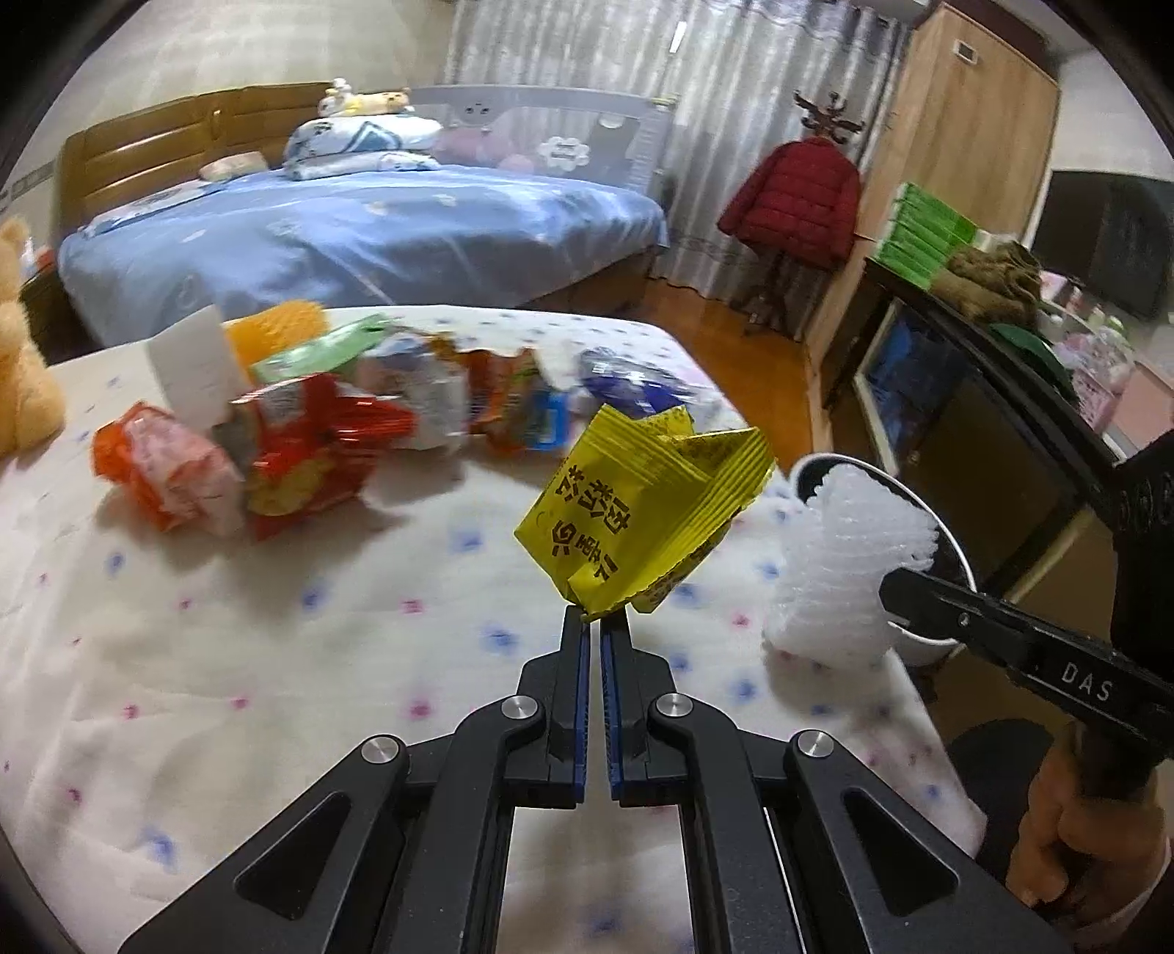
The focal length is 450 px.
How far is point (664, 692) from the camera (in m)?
0.085
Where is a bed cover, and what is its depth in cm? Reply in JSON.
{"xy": [454, 233], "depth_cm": 58.8}
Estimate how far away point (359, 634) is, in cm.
14.9
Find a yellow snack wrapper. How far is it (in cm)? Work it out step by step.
Location: (642, 498)
Opposite edges: (562, 594), (694, 434)
Size in pixels = √((694 − 562)² + (594 − 434)²) = 207 px
True size ≈ 5.5 cm
Distance from the camera = focal length × true size ÷ size in pixels = 450 × 5.5 ÷ 207 = 12.0 cm
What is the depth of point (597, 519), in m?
0.119
